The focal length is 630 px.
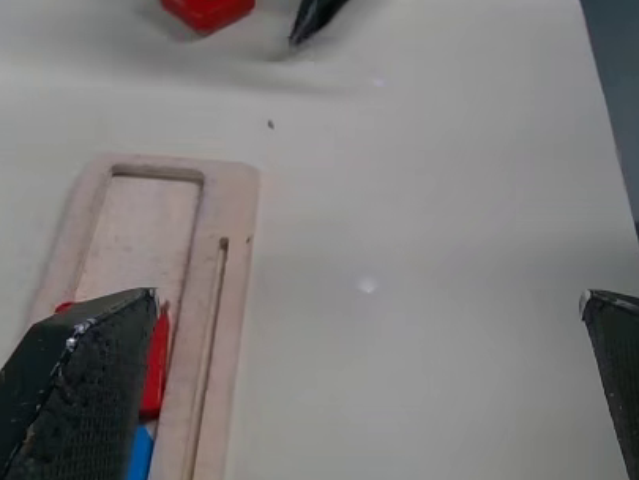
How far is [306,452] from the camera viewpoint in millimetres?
161

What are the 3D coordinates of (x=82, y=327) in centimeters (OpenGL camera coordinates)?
(-2.9, -1.1, -7.5)

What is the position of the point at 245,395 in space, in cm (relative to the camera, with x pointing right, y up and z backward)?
(-2.0, -4.2, -16.8)

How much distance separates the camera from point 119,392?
84mm

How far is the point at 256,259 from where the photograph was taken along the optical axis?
0.19 metres

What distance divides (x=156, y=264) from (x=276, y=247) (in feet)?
0.12

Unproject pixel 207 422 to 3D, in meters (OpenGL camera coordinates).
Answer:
(-0.029, -0.048, -0.162)

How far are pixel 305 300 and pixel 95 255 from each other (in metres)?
0.06

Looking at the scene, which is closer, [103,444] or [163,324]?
[103,444]

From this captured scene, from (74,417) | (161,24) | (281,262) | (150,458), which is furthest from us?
(161,24)

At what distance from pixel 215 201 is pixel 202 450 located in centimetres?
8.0

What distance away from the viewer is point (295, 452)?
0.528 ft

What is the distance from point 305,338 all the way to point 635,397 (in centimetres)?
10.6

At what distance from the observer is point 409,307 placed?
190 mm

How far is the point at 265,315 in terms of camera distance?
183 mm

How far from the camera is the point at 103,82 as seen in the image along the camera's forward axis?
0.735 ft

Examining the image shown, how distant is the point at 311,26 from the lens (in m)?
0.24

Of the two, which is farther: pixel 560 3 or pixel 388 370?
pixel 560 3

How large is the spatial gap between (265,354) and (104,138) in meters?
0.09

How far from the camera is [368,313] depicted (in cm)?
18.7

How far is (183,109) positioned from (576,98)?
15.6 cm

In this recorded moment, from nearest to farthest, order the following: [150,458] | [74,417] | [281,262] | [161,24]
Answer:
[74,417]
[150,458]
[281,262]
[161,24]

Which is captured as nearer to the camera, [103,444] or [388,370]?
[103,444]
